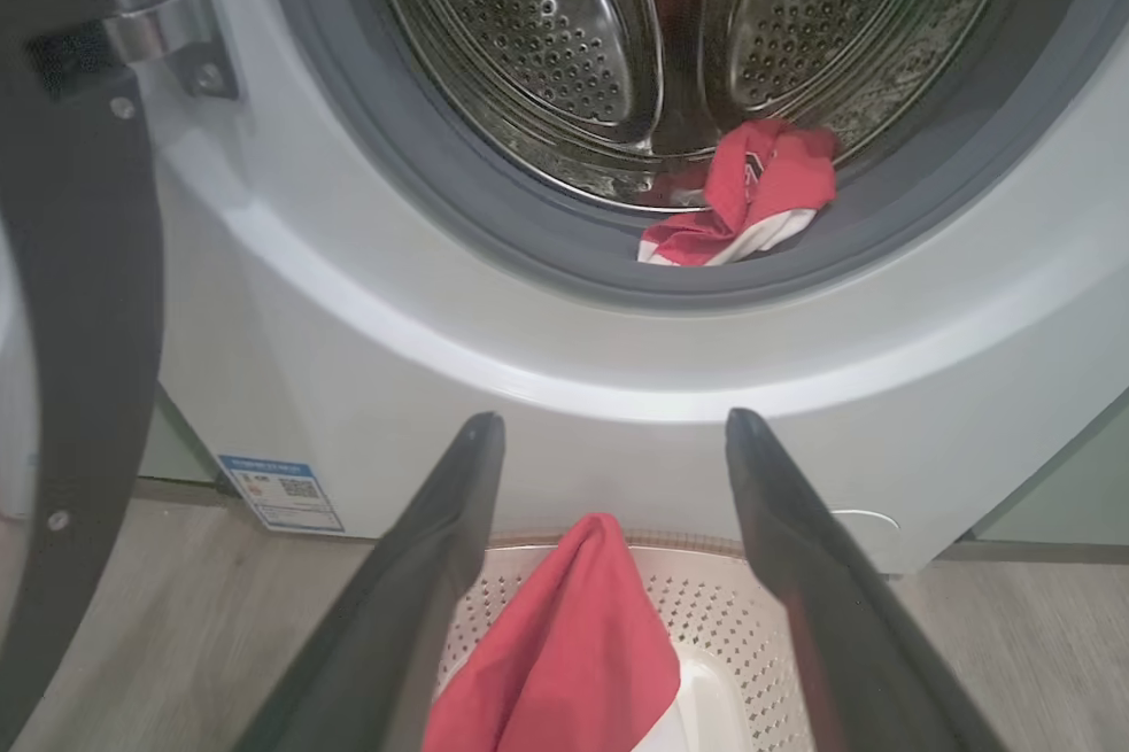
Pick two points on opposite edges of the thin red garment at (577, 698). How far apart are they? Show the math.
Physical size ~ 12.5 cm
Opposite edges: (487, 631), (637, 743)
Size in pixels = sqrt((637 - 487)**2 + (743 - 631)**2) = 187 px
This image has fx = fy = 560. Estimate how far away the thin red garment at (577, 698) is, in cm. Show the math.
Distance = focal length * physical size / size in pixels = 560 * 12.5 / 187 = 37.4 cm
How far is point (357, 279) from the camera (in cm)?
32.2
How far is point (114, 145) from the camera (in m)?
0.201
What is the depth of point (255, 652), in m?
0.484
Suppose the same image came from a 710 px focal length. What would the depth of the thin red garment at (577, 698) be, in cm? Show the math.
Distance = focal length * physical size / size in pixels = 710 * 12.5 / 187 = 47.5 cm
